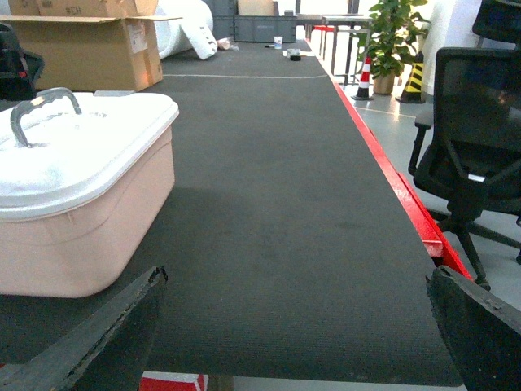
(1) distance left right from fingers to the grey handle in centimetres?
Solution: 27.1 cm left, roughly.
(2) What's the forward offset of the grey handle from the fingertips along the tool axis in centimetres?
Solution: Looks like 27.0 cm.
